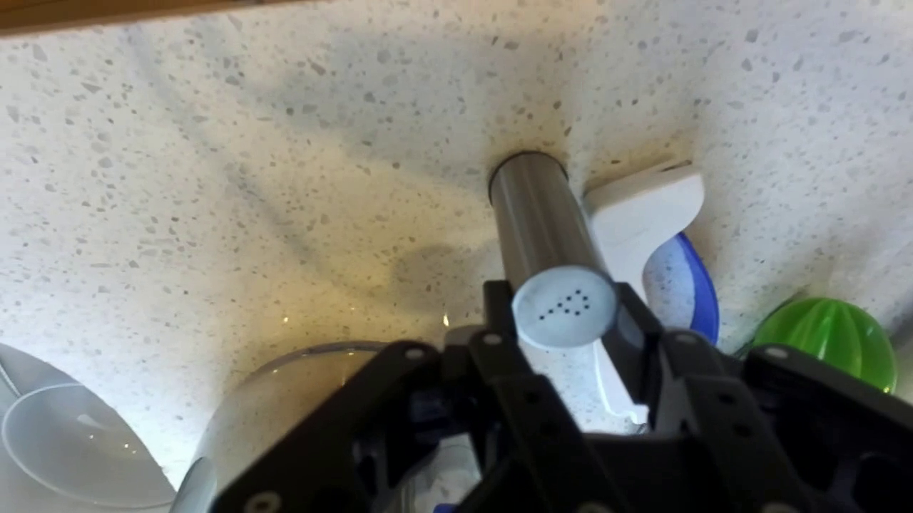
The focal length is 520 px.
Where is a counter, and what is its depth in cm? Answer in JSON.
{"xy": [321, 92], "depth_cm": 19.5}
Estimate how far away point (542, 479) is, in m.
0.075
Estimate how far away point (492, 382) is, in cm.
10.3
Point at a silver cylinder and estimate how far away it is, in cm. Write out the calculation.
Position in the image: (538, 214)
Edge pixels: (502, 259), (592, 240)
Apparent span = √((592 - 502)² + (259 - 240)²) = 92 px
Real span ≈ 2.9 cm
Depth = focal length · real span / apparent span = 520 · 2.9 / 92 = 16.4 cm
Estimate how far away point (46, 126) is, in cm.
19.3
